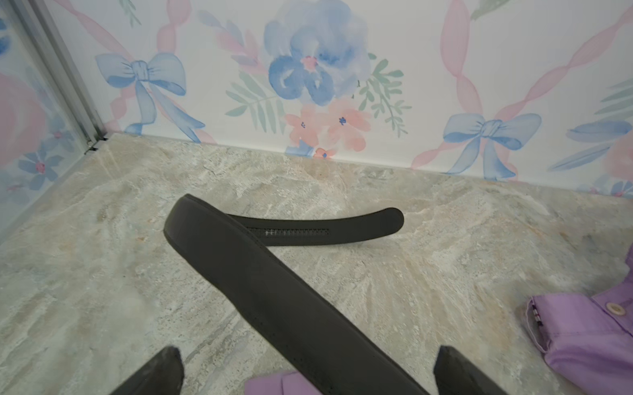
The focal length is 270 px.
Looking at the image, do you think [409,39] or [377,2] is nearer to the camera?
[377,2]

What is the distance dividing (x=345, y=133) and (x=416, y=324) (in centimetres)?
29.9

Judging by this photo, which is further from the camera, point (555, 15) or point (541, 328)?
point (555, 15)

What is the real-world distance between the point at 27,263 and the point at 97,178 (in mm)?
140

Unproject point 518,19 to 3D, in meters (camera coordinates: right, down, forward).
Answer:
(0.256, -0.212, 0.355)

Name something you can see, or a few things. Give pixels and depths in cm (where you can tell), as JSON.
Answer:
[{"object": "small pale button", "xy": [615, 308], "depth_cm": 29.0}, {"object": "black belt", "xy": [284, 292]}]

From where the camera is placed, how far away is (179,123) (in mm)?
481

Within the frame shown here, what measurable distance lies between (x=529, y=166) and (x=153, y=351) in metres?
0.62

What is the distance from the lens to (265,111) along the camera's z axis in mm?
456

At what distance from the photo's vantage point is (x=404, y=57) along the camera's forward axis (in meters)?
0.39

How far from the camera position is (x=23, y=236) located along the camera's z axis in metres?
0.32

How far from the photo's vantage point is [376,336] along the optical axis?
0.28 meters

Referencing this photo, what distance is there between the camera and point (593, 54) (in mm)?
376

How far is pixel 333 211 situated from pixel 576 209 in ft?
1.32

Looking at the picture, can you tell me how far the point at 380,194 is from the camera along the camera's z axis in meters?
0.43

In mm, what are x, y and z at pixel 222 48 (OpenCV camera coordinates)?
(-138, -204, 397)

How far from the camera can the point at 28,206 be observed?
398 mm
